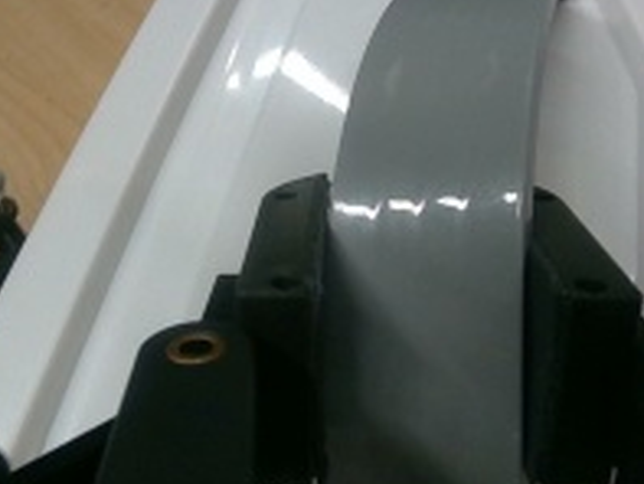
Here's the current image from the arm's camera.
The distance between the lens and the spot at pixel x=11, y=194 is 35.0 centimetres.
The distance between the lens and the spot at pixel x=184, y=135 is 19.0 centimetres.
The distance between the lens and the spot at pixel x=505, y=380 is 8.3 centimetres.
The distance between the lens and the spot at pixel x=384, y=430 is 8.7 centimetres.
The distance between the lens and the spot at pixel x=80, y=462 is 6.8 centimetres.
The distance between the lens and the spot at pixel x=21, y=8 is 44.3 centimetres.
